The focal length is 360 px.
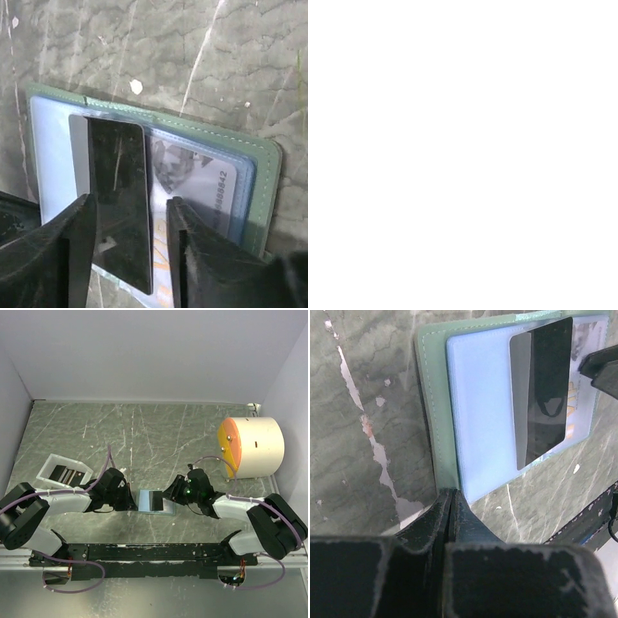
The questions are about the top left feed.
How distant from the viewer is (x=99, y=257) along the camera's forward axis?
20.2 centimetres

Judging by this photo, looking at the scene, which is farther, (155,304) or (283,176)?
(155,304)

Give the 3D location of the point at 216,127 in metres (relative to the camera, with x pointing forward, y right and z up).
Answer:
(0.138, 0.023, 0.010)

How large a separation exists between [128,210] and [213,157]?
2.19 inches

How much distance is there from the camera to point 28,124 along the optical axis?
0.239m

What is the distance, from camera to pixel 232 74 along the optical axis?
0.129m

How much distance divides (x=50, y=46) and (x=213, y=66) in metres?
0.110

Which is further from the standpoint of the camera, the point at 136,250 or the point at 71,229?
the point at 136,250

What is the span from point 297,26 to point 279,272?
9.6 cm

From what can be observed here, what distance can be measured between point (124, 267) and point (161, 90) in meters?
0.095

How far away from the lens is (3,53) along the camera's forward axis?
24.4 cm

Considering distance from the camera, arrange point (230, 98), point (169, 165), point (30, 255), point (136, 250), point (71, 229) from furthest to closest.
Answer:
point (136, 250)
point (169, 165)
point (230, 98)
point (71, 229)
point (30, 255)

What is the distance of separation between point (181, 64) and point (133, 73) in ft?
0.090

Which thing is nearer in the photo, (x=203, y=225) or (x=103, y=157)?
(x=203, y=225)

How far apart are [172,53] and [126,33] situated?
2.8 centimetres

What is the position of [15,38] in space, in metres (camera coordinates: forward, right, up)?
(0.228, -0.088, 0.073)

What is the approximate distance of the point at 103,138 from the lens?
0.579 feet

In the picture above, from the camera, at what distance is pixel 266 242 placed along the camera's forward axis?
0.134 meters

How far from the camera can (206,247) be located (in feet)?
0.290

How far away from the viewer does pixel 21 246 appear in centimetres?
9.1

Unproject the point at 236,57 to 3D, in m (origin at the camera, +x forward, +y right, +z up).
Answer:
(0.126, 0.028, 0.033)

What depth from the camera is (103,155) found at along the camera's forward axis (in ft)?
0.586

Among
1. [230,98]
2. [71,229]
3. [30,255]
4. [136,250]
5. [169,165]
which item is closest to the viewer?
[30,255]
